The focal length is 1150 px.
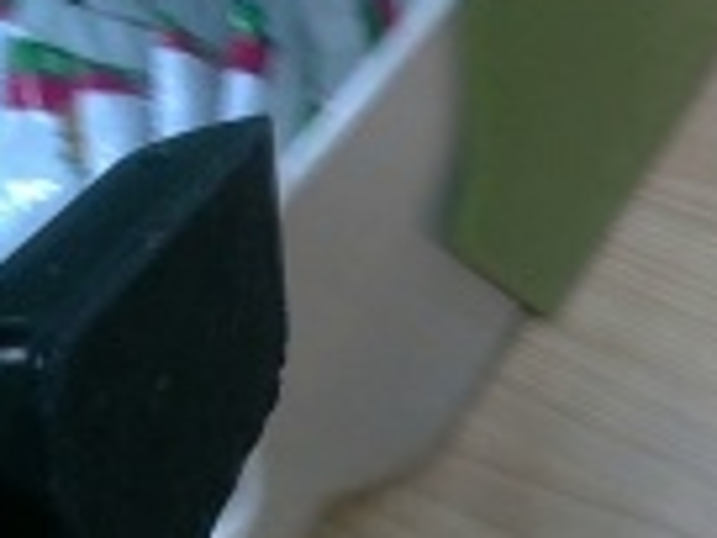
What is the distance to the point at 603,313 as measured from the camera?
10.33 inches

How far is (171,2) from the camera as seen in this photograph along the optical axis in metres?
0.20

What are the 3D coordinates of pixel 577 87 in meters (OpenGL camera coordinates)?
(0.042, 0.034, -0.214)

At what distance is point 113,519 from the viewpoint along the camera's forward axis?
0.249ft

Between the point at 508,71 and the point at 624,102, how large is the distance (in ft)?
0.22

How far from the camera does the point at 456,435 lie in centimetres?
25.2

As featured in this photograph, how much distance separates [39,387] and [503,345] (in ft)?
0.65

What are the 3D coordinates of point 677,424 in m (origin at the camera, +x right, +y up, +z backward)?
(0.069, -0.034, -0.244)

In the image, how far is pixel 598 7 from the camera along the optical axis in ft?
0.68

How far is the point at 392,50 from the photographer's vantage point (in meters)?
0.16

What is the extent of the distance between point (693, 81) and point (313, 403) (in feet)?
0.49

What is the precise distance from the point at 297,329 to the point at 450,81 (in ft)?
0.14

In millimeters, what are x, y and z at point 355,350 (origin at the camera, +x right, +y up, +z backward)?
(1, -13, -193)

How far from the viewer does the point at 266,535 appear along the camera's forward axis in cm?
19.6

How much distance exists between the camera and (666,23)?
0.805ft

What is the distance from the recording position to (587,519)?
236mm

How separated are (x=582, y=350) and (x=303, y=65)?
0.10m
